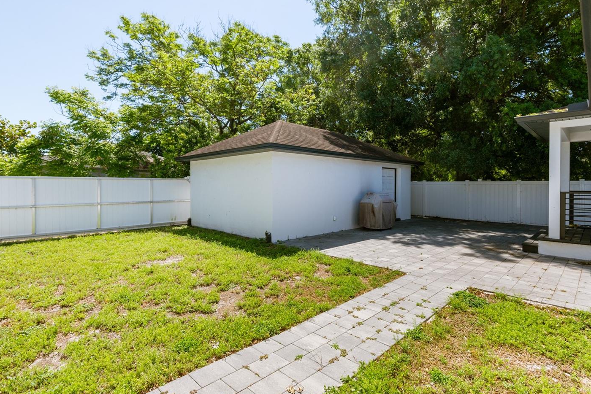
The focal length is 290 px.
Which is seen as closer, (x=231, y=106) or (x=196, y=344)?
(x=196, y=344)

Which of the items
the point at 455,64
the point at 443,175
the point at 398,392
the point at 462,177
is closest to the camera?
the point at 398,392

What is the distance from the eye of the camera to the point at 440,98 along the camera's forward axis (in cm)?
1240

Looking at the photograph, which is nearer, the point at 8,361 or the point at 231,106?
the point at 8,361

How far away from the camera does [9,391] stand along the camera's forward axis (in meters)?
2.27

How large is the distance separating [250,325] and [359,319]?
1.30m

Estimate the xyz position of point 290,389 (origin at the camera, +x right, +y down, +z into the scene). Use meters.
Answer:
(-0.04, 1.52, 2.30)

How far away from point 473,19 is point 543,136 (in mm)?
6451

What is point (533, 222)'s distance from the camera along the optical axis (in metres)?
10.7

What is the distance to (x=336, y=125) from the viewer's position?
637 inches

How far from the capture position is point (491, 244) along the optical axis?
7609 millimetres

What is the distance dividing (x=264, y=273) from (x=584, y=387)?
397cm

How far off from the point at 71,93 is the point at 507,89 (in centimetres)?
2010

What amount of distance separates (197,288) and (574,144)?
1417 cm

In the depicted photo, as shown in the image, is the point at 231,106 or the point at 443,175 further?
the point at 443,175

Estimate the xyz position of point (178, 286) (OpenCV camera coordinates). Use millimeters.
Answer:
(-1822, 1383, 4477)

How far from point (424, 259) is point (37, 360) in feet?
20.3

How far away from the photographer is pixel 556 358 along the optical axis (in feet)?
8.78

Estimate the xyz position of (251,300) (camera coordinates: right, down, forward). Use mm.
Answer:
(-604, 1411, 3960)

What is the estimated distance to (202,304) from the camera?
384 cm

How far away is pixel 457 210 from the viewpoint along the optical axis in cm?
1256

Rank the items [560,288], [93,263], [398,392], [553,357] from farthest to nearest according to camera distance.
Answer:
[93,263] > [560,288] > [553,357] > [398,392]

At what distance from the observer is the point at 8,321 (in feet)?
11.1
